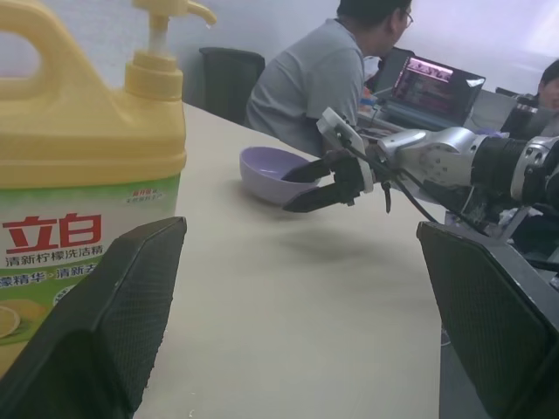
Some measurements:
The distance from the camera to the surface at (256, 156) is 55.5 centimetres.
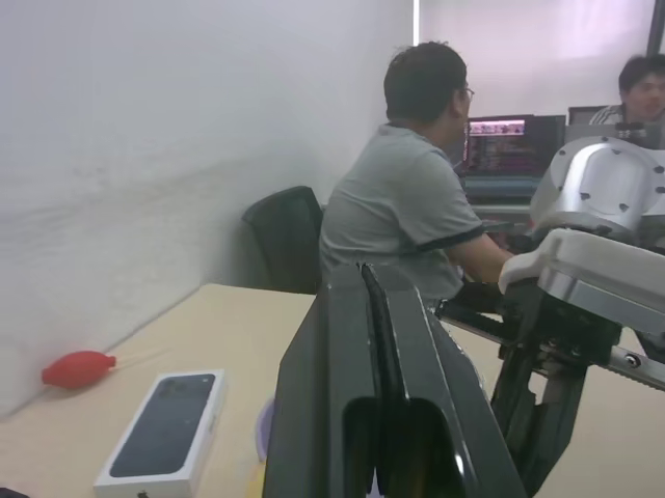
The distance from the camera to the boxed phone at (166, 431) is 42.0 centimetres.
